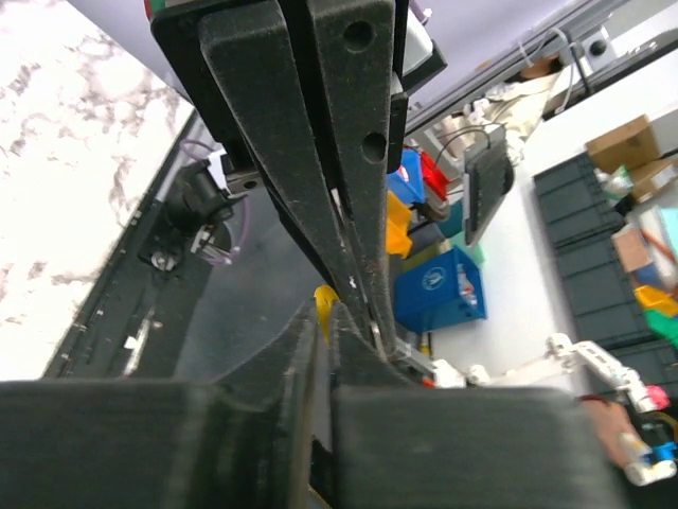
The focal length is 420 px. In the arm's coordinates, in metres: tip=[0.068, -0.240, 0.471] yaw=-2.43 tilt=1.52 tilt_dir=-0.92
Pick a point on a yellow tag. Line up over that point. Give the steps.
Yellow tag: pixel (325, 296)
Spot straight below the gripper: (324, 311)
Gap right in the image ≈ 0.003 m
Gap up in the image ≈ 0.009 m
Image right, in the arm's axes = (cos(yaw), sin(yaw)) = (cos(-2.43), sin(-2.43)) = (-0.757, -0.653)
Image up, in the arm's axes = (-sin(yaw), cos(yaw)) = (0.653, -0.757)
Move = gap right · image right + gap up · image up = 0.003 · (-0.757, -0.653) + 0.009 · (0.653, -0.757) = (0.004, -0.009) m
Target = tip + move = (0.068, -0.240) + (0.004, -0.009) = (0.072, -0.249) m
Distance to move = √(0.004² + (-0.009)²) = 0.010 m
Lined up before moving (within 0.02 m)? 0.010 < 0.02, so yes
